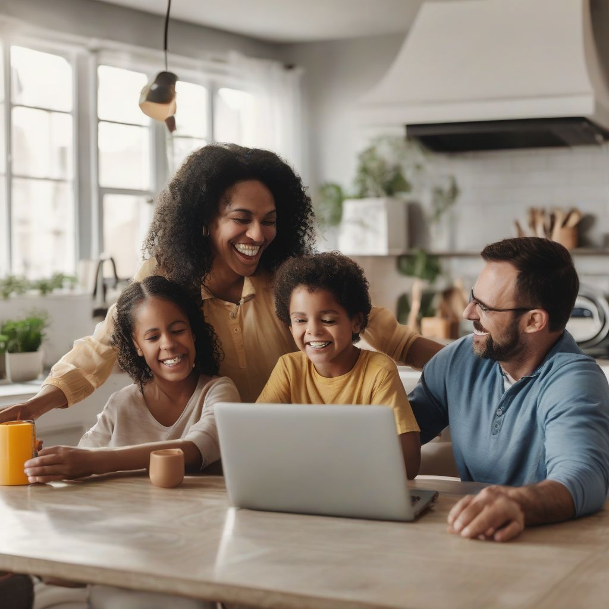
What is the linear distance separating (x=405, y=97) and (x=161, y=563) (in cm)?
387

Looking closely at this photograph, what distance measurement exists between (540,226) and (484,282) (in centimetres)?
409

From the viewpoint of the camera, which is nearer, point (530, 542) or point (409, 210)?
point (530, 542)

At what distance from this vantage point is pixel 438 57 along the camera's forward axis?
4789 millimetres

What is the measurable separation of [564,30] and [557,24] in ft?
0.16

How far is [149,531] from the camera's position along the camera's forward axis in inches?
55.2

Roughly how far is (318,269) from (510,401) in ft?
1.63

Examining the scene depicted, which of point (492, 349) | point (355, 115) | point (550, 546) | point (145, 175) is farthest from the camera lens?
point (145, 175)

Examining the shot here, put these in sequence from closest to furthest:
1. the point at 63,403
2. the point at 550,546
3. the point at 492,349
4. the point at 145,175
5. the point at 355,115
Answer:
1. the point at 550,546
2. the point at 492,349
3. the point at 63,403
4. the point at 355,115
5. the point at 145,175

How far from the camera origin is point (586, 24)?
4.67 meters

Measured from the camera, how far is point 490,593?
1.10 m

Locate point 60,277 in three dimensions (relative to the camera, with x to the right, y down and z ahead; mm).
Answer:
(-1334, -148, 4902)

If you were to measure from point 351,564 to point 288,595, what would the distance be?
14cm

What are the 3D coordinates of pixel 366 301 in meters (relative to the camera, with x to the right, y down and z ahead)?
(0.14, -0.01, 2.02)

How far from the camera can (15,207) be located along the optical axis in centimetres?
518

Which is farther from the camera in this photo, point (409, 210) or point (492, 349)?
point (409, 210)

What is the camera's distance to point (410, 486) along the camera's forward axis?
5.64ft

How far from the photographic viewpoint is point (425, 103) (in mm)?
4699

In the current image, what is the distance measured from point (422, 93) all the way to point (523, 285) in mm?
3136

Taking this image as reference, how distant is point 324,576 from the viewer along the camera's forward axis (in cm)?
117

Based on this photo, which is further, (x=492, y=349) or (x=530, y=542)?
(x=492, y=349)

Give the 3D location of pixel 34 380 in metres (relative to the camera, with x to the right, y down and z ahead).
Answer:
(-1.19, 0.34, 3.95)

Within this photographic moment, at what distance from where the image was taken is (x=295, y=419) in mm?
1457
